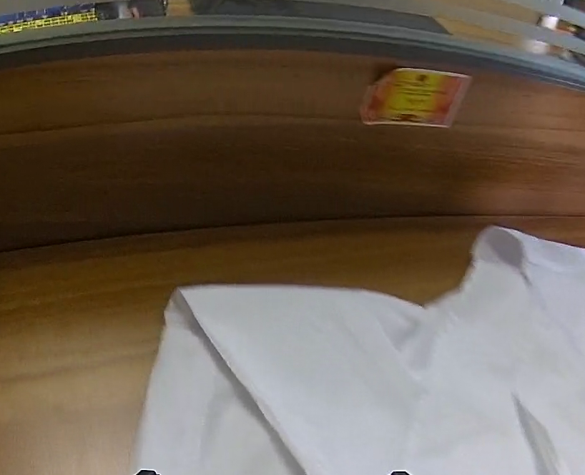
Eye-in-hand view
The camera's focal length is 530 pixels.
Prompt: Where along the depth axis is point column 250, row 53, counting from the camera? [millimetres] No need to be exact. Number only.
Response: 236

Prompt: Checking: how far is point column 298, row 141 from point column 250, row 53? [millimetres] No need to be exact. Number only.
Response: 61

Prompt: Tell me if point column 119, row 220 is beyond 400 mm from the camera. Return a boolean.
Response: False

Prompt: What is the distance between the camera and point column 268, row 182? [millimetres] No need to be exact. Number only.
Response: 299

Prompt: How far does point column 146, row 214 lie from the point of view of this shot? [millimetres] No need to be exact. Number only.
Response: 291

